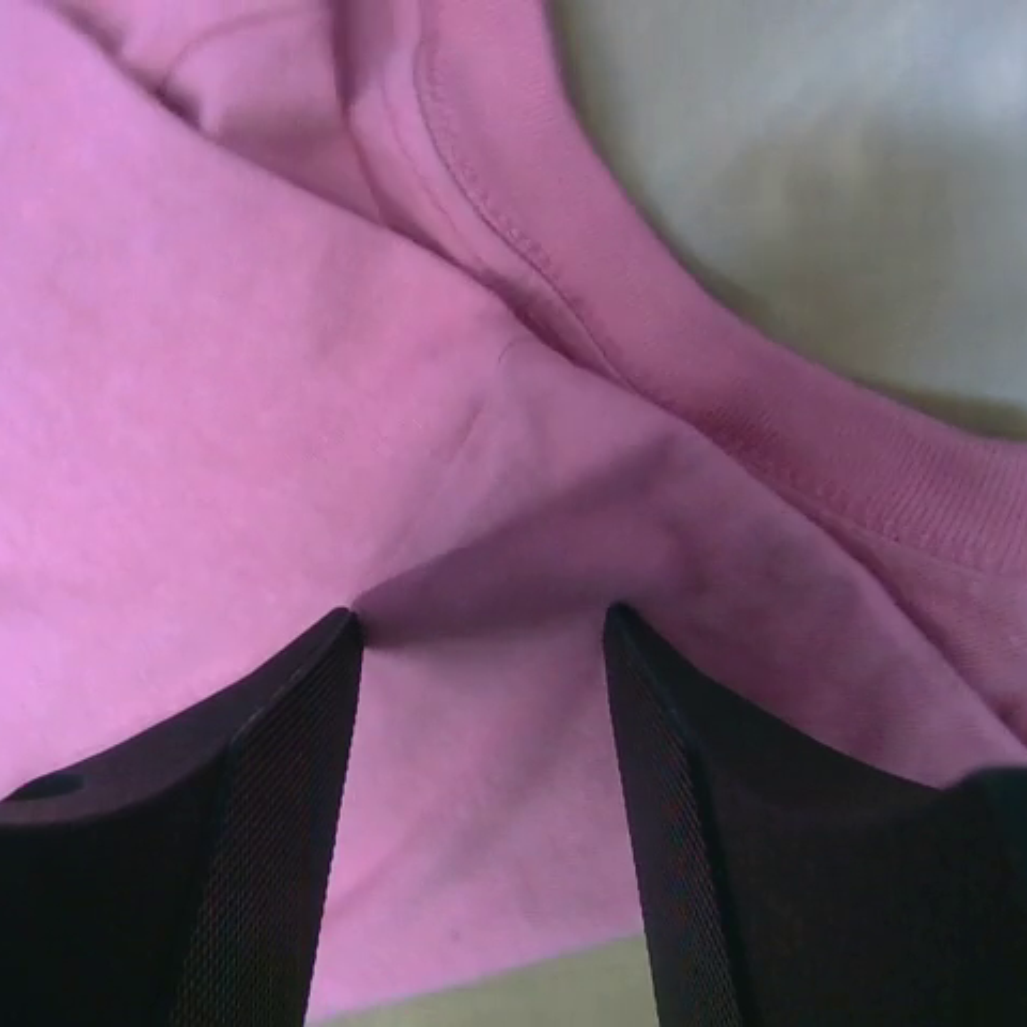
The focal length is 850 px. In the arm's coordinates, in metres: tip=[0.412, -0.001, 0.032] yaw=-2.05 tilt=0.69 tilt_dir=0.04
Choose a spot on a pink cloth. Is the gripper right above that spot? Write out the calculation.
Pink cloth: at (247, 315)
Going straight down, the gripper lands at: (494, 616)
Gap right in the picture ~ -0.050 m
Gap up in the picture ~ 0.053 m
Picture right, in the arm's axes = (cos(yaw), sin(yaw)) = (cos(-2.05), sin(-2.05)) = (-0.461, -0.887)
Picture up, in the arm's axes = (-sin(yaw), cos(yaw)) = (0.887, -0.461)
Move = gap right * picture right + gap up * picture up = -0.050 * (-0.461, -0.887) + 0.053 * (0.887, -0.461) = (0.070, 0.020) m
Goal = tip + move = (0.412, -0.001) + (0.070, 0.020) = (0.482, 0.019) m
Distance to move = sqrt(0.070**2 + 0.020**2) = 0.073 m
Lined up (within 0.02 m)? 0.073 >= 0.02, so no
